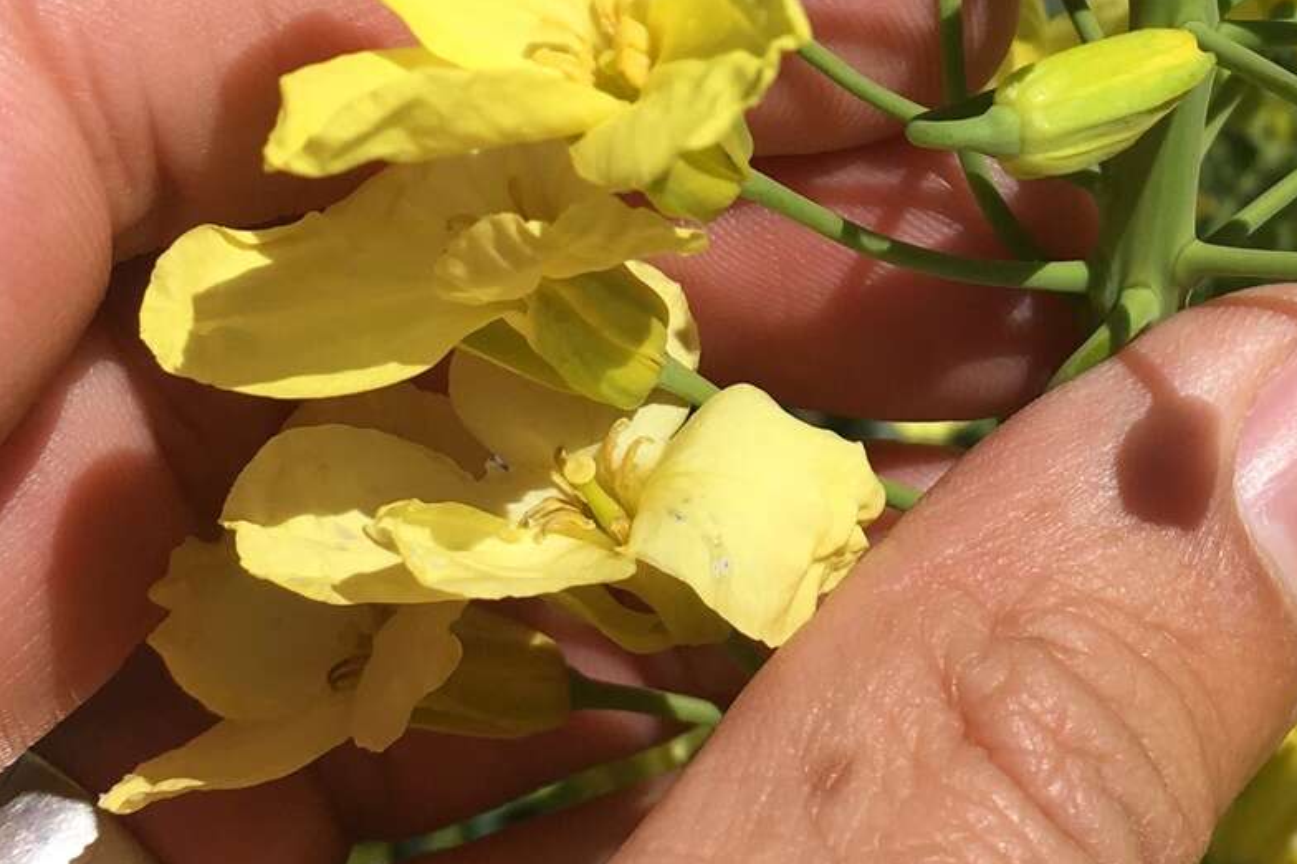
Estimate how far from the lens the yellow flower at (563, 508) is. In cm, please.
13.1 cm
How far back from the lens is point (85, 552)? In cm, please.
17.2 cm
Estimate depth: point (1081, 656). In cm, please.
13.0 cm
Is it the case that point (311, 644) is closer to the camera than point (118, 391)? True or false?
true
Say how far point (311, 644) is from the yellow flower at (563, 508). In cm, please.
2.2 cm
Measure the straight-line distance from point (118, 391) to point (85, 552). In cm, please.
1.1 cm
